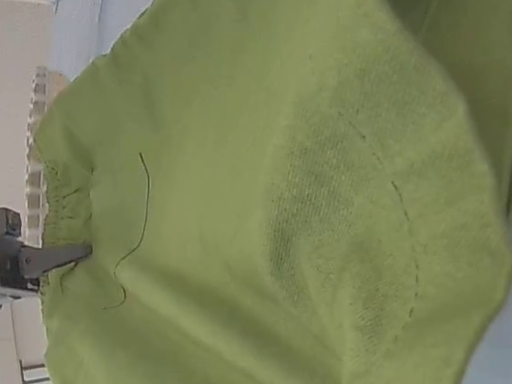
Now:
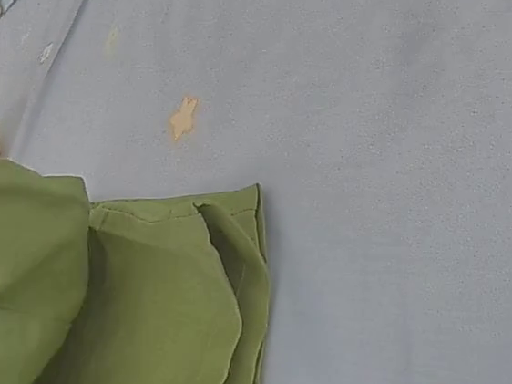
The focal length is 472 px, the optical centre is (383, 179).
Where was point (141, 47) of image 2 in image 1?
out of view
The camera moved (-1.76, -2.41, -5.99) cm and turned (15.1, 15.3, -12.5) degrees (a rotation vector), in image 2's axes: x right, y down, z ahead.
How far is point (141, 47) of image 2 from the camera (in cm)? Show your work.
In image 1: out of view, so can't triangulate
Estimated depth ~ 39.6 cm
